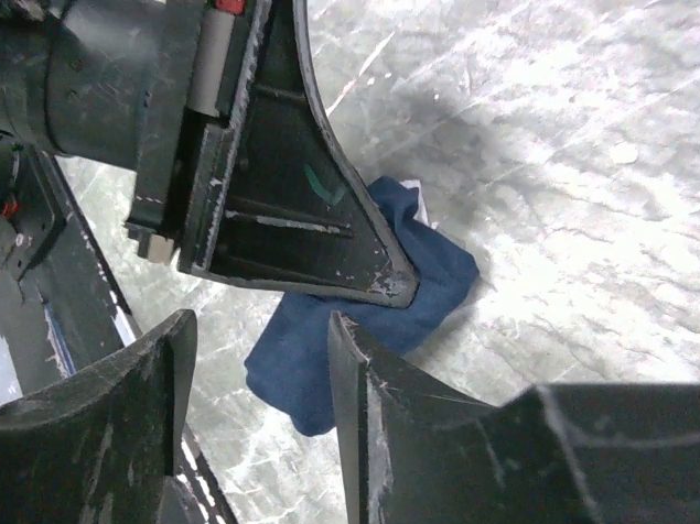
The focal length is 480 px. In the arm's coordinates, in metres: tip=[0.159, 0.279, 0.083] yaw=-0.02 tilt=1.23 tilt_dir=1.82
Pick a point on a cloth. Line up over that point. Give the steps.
Cloth: at (288, 360)
Going straight down, the gripper lands at: (369, 341)
Offset right in the picture ≈ -0.026 m
Offset up in the picture ≈ -0.009 m
Picture right, in the arm's axes = (cos(yaw), sin(yaw)) = (cos(-0.02), sin(-0.02)) = (1.000, -0.020)
Picture up, in the arm's axes = (-sin(yaw), cos(yaw)) = (0.020, 1.000)
Move = offset right × picture right + offset up × picture up = -0.026 × (1.000, -0.020) + (-0.009) × (0.020, 1.000) = (-0.026, -0.008) m
New position = tip + move = (0.159, 0.279) + (-0.026, -0.008) = (0.133, 0.271) m
Length of the move = √((-0.026)² + (-0.008)²) = 0.027 m
Lined up to begin with (within 0.02 m)? 0.027 ≥ 0.02, so no
